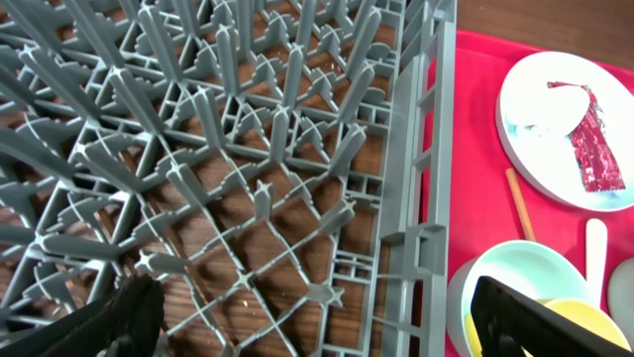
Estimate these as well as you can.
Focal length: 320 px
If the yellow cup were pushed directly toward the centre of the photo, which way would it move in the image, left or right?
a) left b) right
a)
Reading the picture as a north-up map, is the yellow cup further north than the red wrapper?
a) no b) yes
a)
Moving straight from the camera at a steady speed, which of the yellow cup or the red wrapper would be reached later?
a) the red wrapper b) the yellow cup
a)
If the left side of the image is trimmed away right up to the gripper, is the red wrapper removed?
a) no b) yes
a)
